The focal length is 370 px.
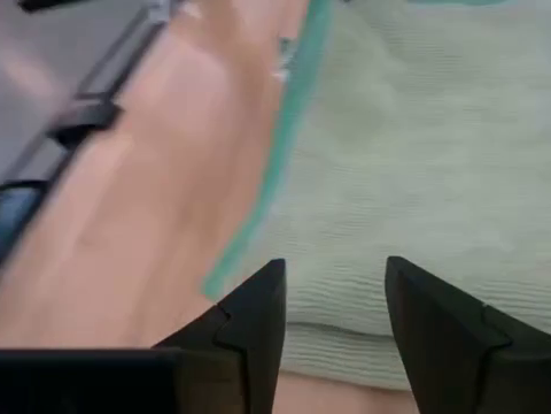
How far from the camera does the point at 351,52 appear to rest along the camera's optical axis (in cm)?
25.5

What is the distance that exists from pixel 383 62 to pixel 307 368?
7.85 inches

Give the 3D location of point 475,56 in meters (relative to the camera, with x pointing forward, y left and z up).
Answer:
(0.227, -0.127, 0.095)

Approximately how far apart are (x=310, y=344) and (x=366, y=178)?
9.0 cm

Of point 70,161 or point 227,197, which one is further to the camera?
point 70,161

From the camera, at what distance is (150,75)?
1.097 feet

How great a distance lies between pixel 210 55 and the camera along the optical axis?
325mm

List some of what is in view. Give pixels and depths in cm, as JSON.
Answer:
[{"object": "cloth", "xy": [448, 173], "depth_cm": 18.1}]

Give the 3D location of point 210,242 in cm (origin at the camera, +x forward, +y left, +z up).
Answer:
(20.1, 3.4, -1.9)

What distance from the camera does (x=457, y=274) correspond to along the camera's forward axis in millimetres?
150

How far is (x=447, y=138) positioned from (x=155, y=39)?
310mm

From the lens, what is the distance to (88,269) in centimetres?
21.5

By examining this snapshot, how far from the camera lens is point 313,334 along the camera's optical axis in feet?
0.506

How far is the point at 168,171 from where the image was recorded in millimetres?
246

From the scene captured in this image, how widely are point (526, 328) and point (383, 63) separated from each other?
22.0 cm

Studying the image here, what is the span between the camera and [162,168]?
0.821ft

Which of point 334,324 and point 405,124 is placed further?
point 405,124

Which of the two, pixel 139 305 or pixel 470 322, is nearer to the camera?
pixel 470 322
